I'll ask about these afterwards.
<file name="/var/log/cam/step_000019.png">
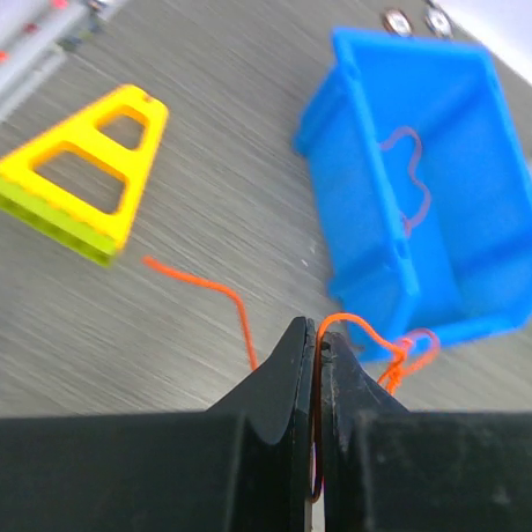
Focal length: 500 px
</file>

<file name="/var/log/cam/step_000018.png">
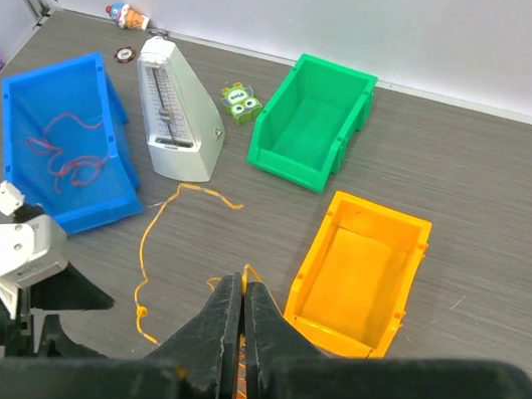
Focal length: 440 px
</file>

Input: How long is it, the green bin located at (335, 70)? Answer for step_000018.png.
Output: around 18.7 cm
